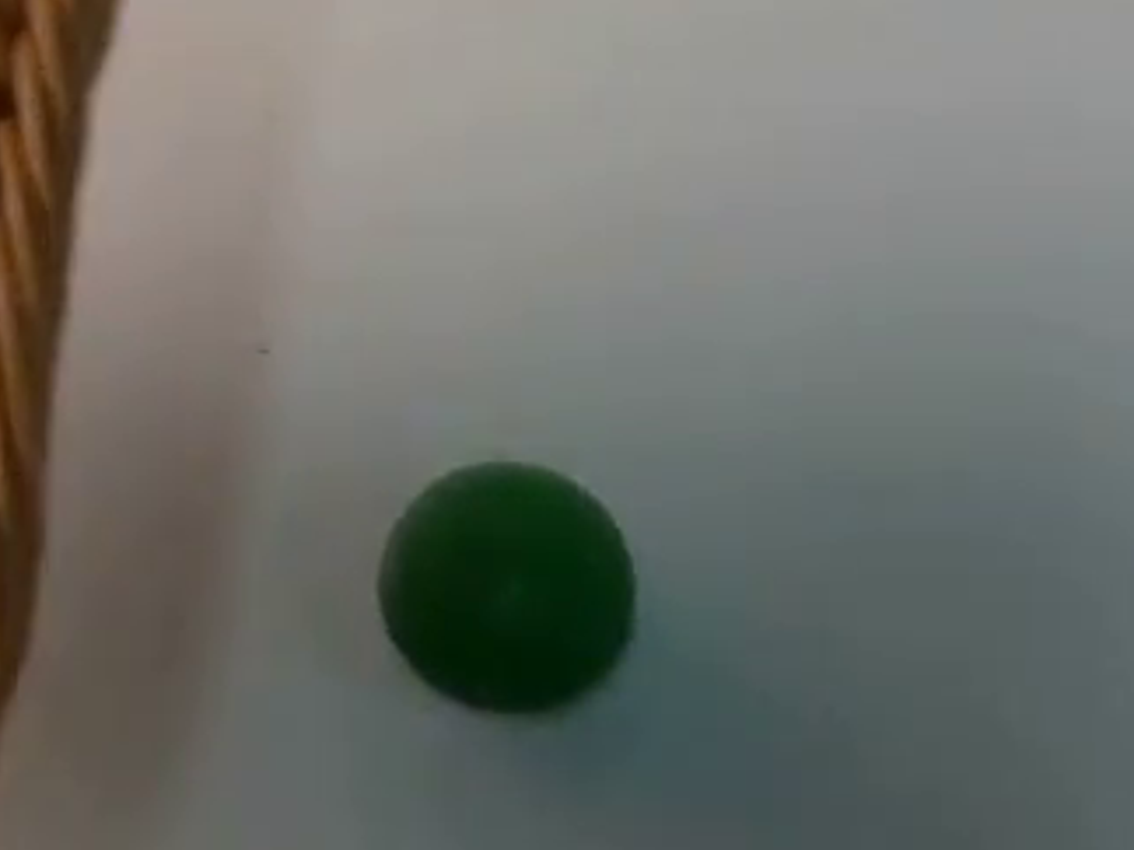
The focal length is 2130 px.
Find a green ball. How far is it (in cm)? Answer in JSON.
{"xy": [509, 578], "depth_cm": 36.4}
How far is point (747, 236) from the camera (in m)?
0.415
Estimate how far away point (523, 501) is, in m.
0.368
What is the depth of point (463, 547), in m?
0.364
